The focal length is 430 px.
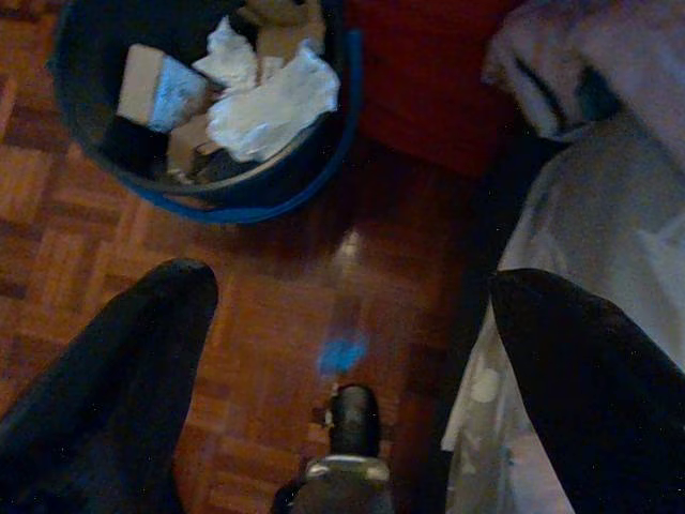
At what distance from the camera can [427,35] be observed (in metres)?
0.46

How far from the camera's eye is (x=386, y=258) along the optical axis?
0.66 meters

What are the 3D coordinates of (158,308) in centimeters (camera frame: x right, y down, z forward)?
(-3.0, 0.9, 7.3)

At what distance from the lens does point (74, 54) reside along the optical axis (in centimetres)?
44.1

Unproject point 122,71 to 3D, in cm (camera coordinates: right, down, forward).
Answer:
(-25.3, -21.2, 50.2)

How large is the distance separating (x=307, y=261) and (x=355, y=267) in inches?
2.94

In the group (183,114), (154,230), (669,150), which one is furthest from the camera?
(154,230)

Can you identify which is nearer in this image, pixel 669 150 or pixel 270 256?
pixel 669 150

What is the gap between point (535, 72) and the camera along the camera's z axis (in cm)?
39.2

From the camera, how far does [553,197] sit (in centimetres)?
38.0

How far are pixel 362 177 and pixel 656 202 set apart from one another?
45.1 centimetres

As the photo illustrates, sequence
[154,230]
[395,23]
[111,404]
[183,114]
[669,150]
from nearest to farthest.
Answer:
[111,404]
[669,150]
[395,23]
[183,114]
[154,230]

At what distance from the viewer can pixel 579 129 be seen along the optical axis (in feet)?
1.24

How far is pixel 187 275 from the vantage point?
0.09m

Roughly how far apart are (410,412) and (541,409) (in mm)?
594

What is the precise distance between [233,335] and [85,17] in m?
0.44

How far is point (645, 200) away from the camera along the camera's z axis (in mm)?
267

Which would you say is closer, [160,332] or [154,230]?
[160,332]

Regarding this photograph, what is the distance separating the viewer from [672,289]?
0.790 ft

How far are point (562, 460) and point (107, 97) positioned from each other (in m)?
0.55

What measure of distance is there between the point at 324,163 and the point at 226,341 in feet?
1.10

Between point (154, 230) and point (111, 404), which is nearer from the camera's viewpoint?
point (111, 404)

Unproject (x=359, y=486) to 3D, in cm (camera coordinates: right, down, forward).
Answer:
(1.3, 16.4, 30.3)
